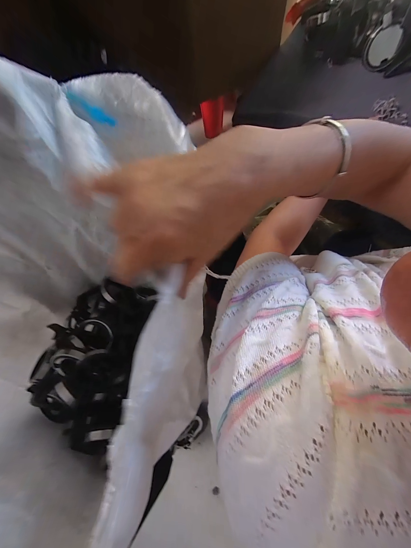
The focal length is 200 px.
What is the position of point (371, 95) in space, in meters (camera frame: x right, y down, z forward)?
(0.413, -0.437, 0.497)

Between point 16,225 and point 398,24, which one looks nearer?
point 16,225

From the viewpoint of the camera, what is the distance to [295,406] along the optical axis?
0.088 m

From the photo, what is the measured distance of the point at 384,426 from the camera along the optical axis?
0.081m

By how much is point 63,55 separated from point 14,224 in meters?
0.757

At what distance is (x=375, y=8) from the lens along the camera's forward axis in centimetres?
41.8

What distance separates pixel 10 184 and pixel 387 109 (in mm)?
679

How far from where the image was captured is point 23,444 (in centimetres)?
26.3

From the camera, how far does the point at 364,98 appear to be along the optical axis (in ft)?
1.650

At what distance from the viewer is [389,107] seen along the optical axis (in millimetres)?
430

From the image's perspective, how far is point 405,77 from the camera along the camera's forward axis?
456 mm

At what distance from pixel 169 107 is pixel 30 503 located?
1.231 feet

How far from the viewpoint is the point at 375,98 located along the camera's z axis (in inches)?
19.72

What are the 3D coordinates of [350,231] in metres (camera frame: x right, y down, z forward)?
(0.377, -0.106, 0.507)

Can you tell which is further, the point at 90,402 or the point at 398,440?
the point at 90,402

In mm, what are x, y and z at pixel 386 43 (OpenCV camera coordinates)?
(386, -486, 431)

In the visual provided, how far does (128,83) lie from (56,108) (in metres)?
0.067

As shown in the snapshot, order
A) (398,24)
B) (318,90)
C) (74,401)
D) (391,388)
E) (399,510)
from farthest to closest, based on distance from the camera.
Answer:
(318,90), (398,24), (74,401), (391,388), (399,510)

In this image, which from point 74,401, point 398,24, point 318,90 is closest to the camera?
point 74,401

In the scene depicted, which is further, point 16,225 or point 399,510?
point 16,225

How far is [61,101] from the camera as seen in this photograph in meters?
0.163

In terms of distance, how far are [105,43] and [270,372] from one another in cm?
89.4
